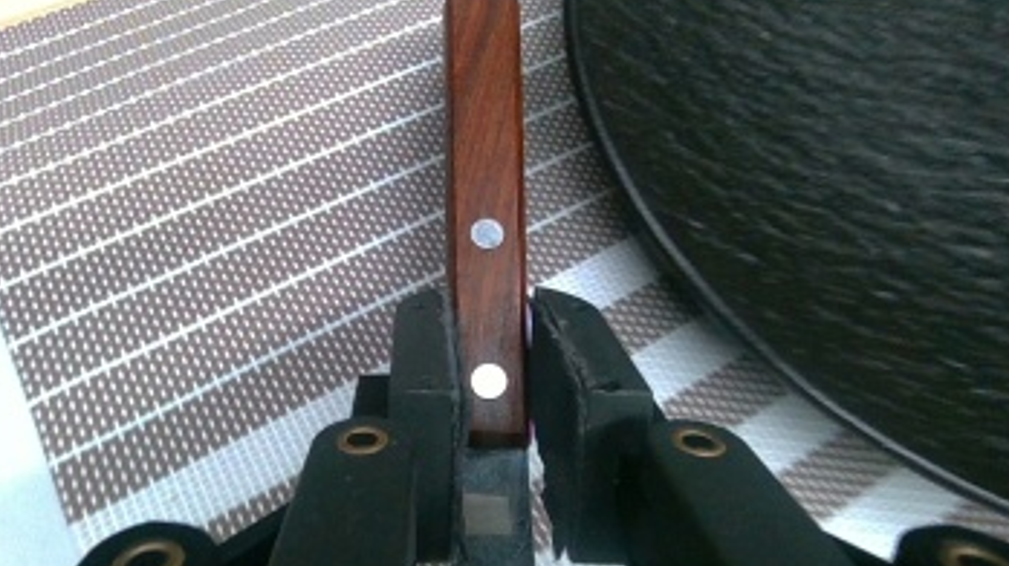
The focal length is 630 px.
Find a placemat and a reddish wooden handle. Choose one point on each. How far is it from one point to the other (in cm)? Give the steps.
Placemat: at (203, 116), depth ~ 14.6 cm
Reddish wooden handle: at (484, 220), depth ~ 9.6 cm
Difference across the image ~ 6.9 cm
Depth difference = 14.6 - 9.6 = 5.0 cm
Total distance = sqrt(difference across the image**2 + depth difference**2) = sqrt(6.9**2 + 5.0**2) = 8.5 cm
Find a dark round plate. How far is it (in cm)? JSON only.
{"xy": [813, 93], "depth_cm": 14.6}
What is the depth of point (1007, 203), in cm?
14.0
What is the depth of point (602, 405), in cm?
7.2
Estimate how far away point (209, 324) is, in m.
0.126
